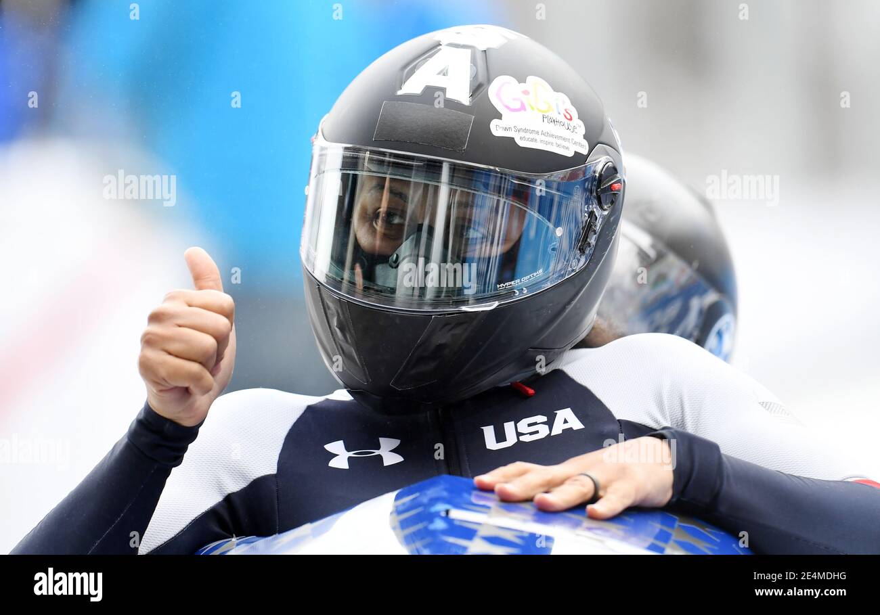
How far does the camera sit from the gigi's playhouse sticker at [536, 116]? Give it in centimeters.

About 117.8 cm

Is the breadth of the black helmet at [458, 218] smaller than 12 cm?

No

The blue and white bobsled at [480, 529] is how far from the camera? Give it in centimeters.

About 101.9 cm

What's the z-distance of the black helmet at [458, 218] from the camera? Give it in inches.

About 44.5 in

